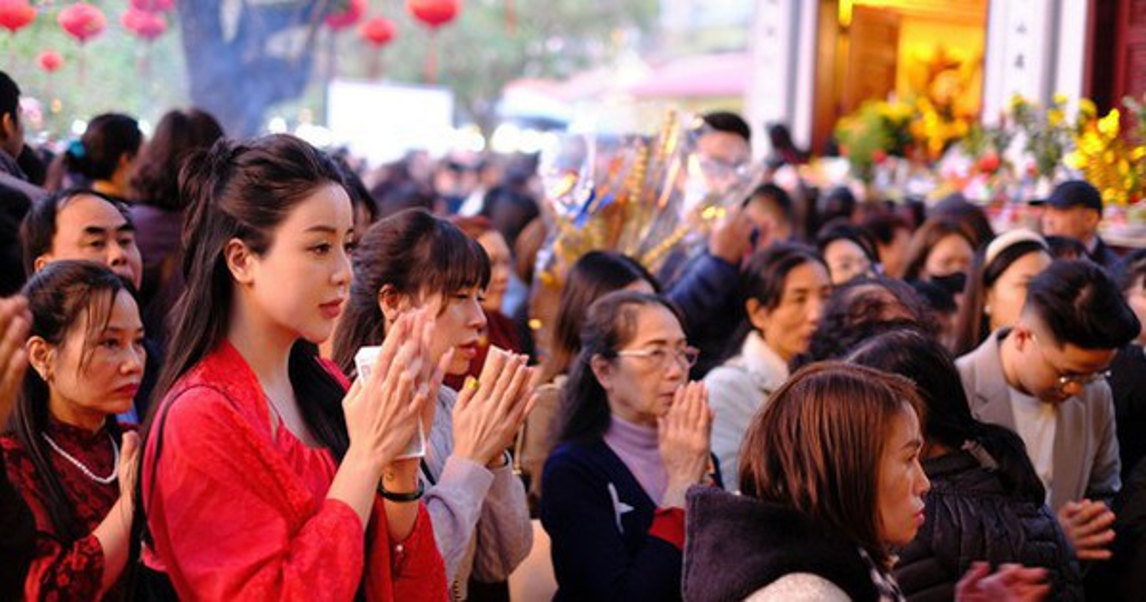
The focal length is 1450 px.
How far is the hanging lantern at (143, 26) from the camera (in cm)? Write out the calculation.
Endpoints: (120, 20), (166, 29)
True span ≈ 28.5 cm
Span in pixels = √((166 − 120)² + (29 − 20)²) = 47 px
Distance from the camera = focal length × true span ÷ span in pixels = 1450 × 28.5 ÷ 47 = 879.3 cm
